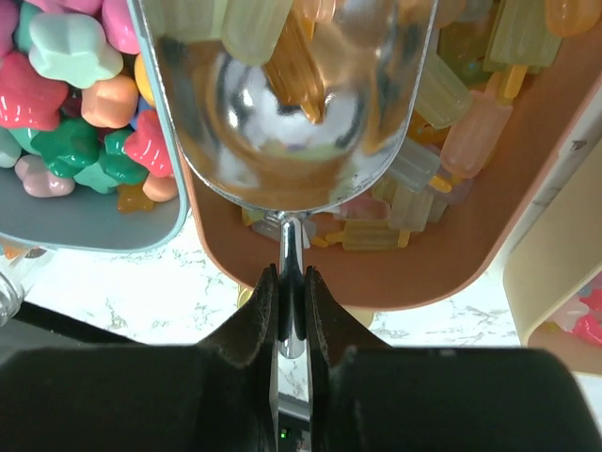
Give me the range from the camera to the surface at x=301, y=246. (in centimeters) Roughly is fine. Return JSON. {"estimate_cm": 12}
Give me the range from the camera to the seemingly empty scoop at x=282, y=113. (in centimeters) Roughly is fine. Return JSON. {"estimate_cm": 9}
Give me the range from the camera to the surface at x=184, y=95. (in centimeters) Roughly is fine. Return JSON. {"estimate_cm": 9}
Give me the range from the camera to the surface at x=366, y=77. (in centimeters) Roughly is fine. Return JSON. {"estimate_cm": 9}
